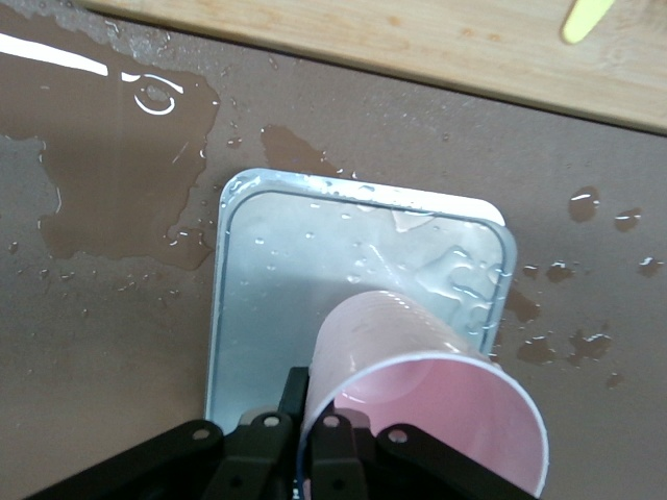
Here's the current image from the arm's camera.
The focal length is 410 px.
farther from camera: point x=154, y=373 or point x=151, y=480?
Point x=154, y=373.
What's the distance from my viewpoint to point x=508, y=366?
0.255 m.
what depth is point x=336, y=345 at
0.153 m.
Find the distance between point x=294, y=202 and the camera.
0.183 m.
